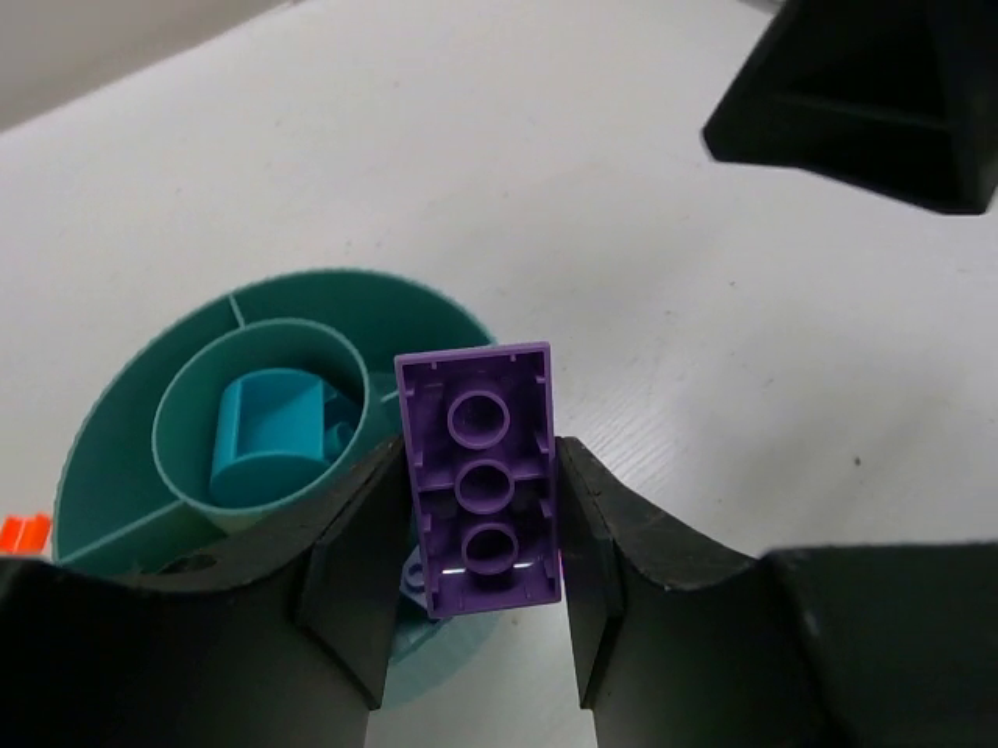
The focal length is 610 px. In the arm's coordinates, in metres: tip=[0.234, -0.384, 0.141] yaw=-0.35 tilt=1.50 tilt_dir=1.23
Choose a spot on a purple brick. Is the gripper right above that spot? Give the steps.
Purple brick: pixel (476, 404)
Where the gripper would land: (479, 449)
Offset right in the image ≈ 0.001 m
Offset up in the image ≈ 0.004 m
Image right, in the arm's axes = (cos(yaw), sin(yaw)) = (cos(-0.35), sin(-0.35)) = (0.939, -0.343)
Image up, in the arm's axes = (-sin(yaw), cos(yaw)) = (0.343, 0.939)
Move = offset right × image right + offset up × image up = 0.001 × (0.939, -0.343) + 0.004 × (0.343, 0.939) = (0.002, 0.003) m
Goal = tip + move = (0.234, -0.384) + (0.002, 0.003) = (0.236, -0.381) m
Distance to move = √(0.002² + 0.003²) = 0.004 m
Lined up (within 0.02 m)? 0.004 < 0.02, so yes
